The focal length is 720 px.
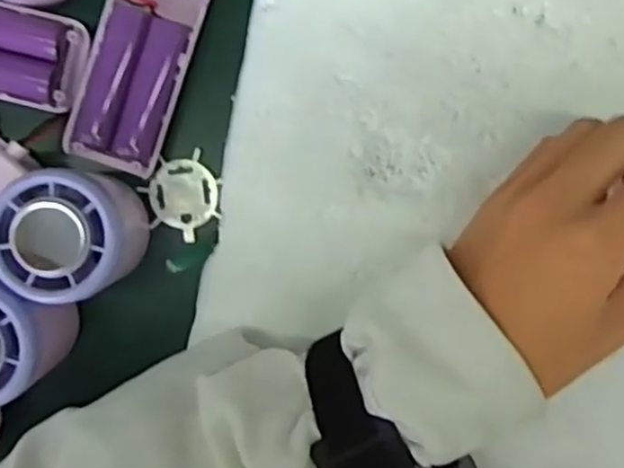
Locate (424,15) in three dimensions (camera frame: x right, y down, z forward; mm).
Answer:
(52, -101, 330)

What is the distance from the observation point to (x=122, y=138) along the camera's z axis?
331 millimetres

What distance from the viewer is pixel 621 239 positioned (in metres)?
0.259

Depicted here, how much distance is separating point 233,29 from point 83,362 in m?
0.173

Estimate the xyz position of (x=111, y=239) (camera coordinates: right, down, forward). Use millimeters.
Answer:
(-83, 2, 303)

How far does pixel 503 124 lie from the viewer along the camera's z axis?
1.089 ft

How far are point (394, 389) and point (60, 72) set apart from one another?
0.207 m

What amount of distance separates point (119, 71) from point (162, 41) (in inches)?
0.94

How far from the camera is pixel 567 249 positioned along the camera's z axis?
0.847 ft

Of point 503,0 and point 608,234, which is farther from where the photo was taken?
point 503,0

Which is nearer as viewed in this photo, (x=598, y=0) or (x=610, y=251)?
(x=610, y=251)

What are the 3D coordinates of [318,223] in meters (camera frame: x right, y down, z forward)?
(0.003, -0.005, 0.337)

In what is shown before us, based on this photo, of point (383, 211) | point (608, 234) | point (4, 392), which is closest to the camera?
point (608, 234)

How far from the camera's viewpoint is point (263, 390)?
0.293 meters

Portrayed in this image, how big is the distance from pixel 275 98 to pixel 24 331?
0.489 ft

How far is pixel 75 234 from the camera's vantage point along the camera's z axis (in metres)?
0.296

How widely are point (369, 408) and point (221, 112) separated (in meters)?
0.154

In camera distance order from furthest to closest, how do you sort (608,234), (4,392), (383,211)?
(383,211) → (4,392) → (608,234)

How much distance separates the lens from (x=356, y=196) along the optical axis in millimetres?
338

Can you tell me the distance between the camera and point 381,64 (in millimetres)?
333

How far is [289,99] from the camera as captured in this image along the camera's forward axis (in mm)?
335

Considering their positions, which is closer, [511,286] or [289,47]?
[511,286]
